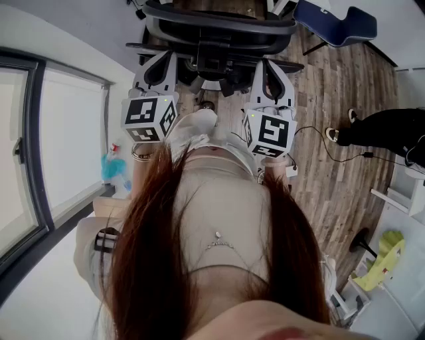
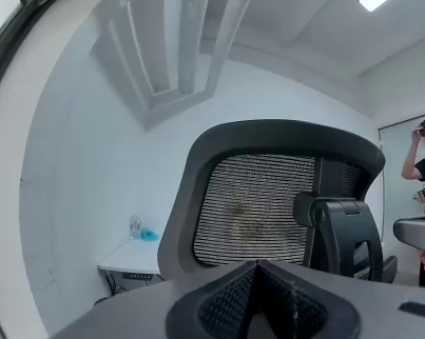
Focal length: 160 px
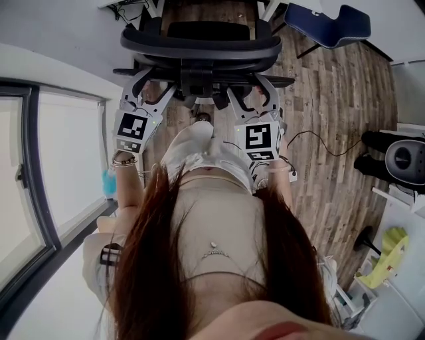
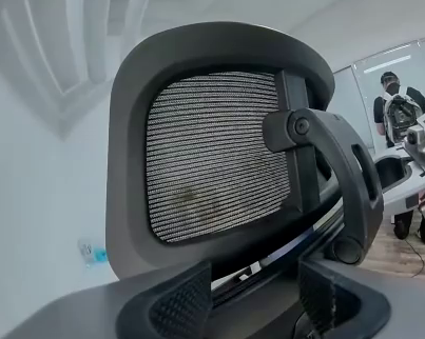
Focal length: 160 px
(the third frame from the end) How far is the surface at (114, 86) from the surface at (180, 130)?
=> approximately 2.0 feet
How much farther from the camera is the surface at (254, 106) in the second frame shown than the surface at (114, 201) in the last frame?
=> 4.4 feet
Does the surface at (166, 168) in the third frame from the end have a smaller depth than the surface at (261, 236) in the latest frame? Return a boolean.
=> false
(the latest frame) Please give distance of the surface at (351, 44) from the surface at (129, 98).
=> approximately 10.1 feet
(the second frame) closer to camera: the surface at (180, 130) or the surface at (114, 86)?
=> the surface at (114, 86)
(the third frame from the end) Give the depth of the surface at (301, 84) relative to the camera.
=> approximately 5.2 feet
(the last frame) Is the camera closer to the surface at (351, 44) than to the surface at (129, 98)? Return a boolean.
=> false
